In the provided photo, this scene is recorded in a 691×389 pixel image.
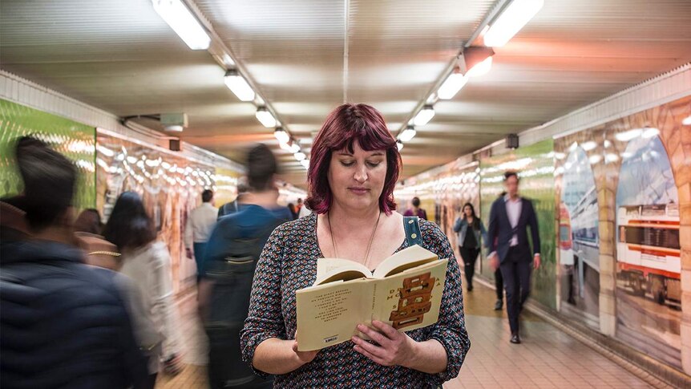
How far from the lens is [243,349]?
176cm

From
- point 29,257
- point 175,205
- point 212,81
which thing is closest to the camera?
point 29,257

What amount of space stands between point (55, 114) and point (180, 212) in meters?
5.74

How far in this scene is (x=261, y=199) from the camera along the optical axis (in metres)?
3.04

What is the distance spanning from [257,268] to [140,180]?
8622 millimetres

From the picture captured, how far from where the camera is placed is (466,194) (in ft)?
51.1

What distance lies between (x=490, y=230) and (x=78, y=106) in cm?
589

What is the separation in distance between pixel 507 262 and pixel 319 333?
238 inches

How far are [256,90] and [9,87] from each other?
283 cm

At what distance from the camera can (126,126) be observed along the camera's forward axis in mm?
9148

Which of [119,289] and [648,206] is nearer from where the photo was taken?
[119,289]

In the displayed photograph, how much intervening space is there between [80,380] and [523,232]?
6372mm

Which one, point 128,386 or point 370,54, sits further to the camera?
point 370,54

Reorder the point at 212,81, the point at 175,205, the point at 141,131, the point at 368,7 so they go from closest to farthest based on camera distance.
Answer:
the point at 368,7 → the point at 212,81 → the point at 141,131 → the point at 175,205

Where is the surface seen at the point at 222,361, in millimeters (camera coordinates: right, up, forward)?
(-620, -841, 2783)

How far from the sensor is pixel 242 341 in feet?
5.82

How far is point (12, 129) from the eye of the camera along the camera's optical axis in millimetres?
5707

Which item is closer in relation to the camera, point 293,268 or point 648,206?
point 293,268

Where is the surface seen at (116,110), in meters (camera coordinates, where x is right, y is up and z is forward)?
(-3.43, 1.26, 8.28)

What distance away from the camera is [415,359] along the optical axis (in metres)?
1.59

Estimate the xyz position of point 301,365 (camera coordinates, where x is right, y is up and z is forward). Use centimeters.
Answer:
(-13, -51, 166)

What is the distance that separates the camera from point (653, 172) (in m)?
6.01

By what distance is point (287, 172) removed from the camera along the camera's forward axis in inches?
894
